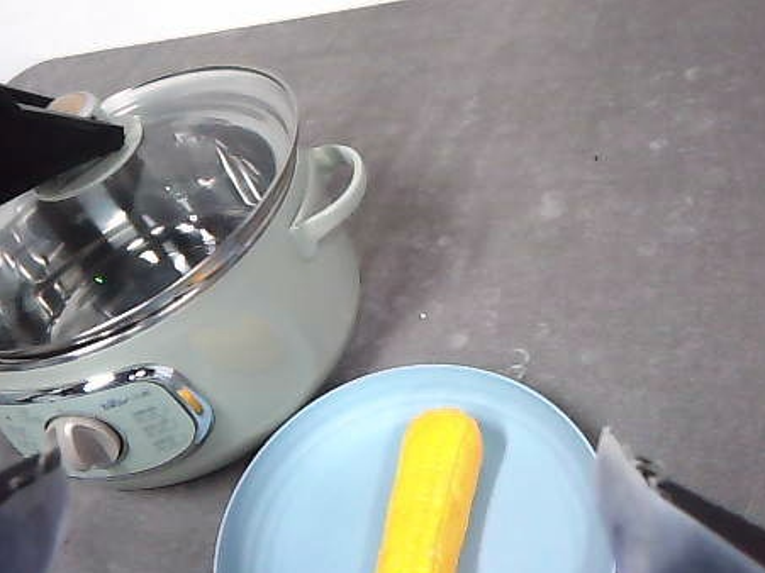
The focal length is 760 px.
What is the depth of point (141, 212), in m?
0.544
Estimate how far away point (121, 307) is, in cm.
53.2
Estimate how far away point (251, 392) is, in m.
0.418
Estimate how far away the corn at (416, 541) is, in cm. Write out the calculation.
Actual span ~ 3.6 cm
Opposite edges: (384, 535), (460, 551)
Span in pixels = sqrt((460 - 384)**2 + (551 - 535)**2) = 78 px
Distance = focal length * actual span / span in pixels = 760 * 3.6 / 78 = 35.1 cm
